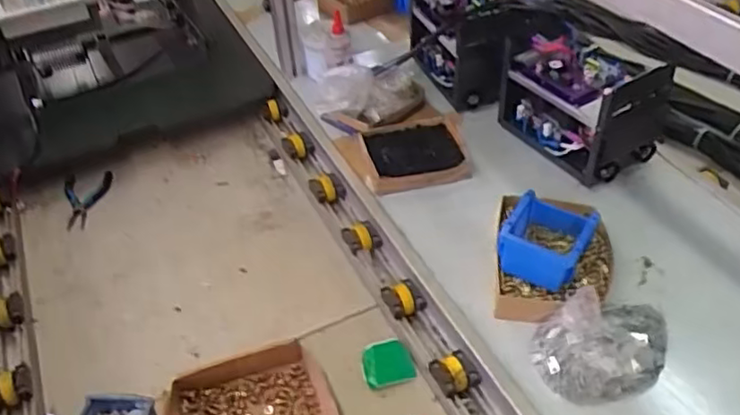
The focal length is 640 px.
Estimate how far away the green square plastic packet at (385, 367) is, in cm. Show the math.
Opposite edges: (362, 370), (412, 356)
Actual size across the view ~ 7.4 cm
Apparent size = sqrt((412 - 362)**2 + (370 - 356)**2) = 52 px
Distance = focal length * actual size / apparent size = 640 * 7.4 / 52 = 91.1 cm
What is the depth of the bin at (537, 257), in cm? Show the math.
Opposite edges: (502, 223), (582, 255)
Actual size across the view ~ 12.1 cm
Apparent size = sqrt((582 - 502)**2 + (255 - 223)**2) = 86 px
Distance = focal length * actual size / apparent size = 640 * 12.1 / 86 = 90.0 cm
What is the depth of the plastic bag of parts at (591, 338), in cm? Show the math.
Opposite edges: (530, 343), (667, 343)
Actual size across the view ~ 17.3 cm
Apparent size = 667 - 530 = 137 px
Distance = focal length * actual size / apparent size = 640 * 17.3 / 137 = 80.8 cm
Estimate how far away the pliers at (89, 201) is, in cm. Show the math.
Opposite edges: (70, 174), (70, 229)
Actual size across the view ~ 10.3 cm
Apparent size = 229 - 174 = 55 px
Distance = focal length * actual size / apparent size = 640 * 10.3 / 55 = 119.9 cm
